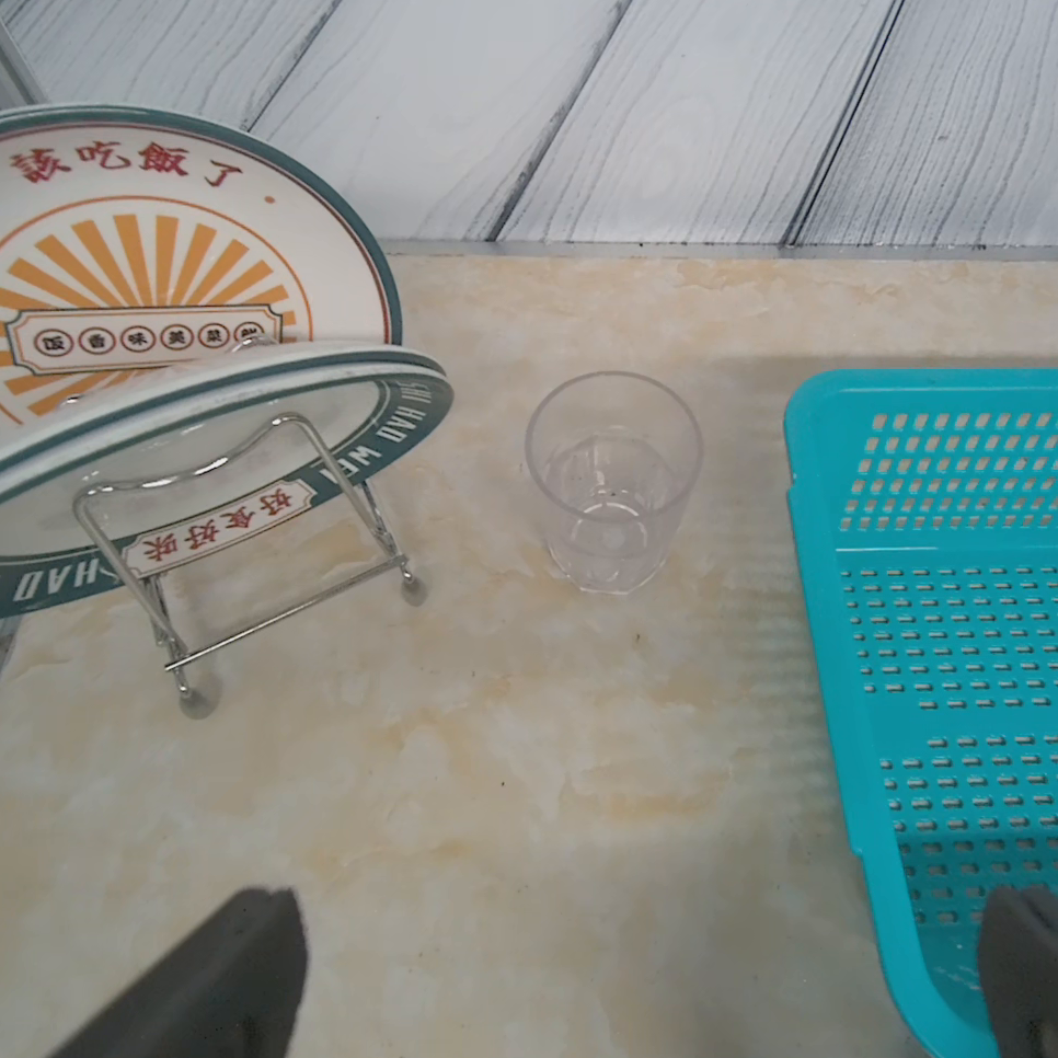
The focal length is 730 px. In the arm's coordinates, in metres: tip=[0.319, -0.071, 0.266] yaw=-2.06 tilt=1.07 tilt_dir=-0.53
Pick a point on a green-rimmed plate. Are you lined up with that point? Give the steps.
Green-rimmed plate: at (64, 249)
Spot straight below the gripper: (576, 987)
Offset right in the image ≈ -0.195 m
Offset up in the image ≈ 0.207 m
Image right, in the arm's axes = (cos(yaw), sin(yaw)) = (cos(-2.06), sin(-2.06)) = (-0.470, -0.883)
Image up, in the arm's axes = (-sin(yaw), cos(yaw)) = (0.883, -0.470)
Move = offset right · image right + offset up · image up = -0.195 · (-0.470, -0.883) + 0.207 · (0.883, -0.470) = (0.274, 0.075) m
New position = tip + move = (0.319, -0.071) + (0.274, 0.075) = (0.593, 0.004) m
Length of the move = √(0.274² + 0.075²) = 0.284 m
Lined up (within 0.02 m)? 0.284 ≥ 0.02, so no
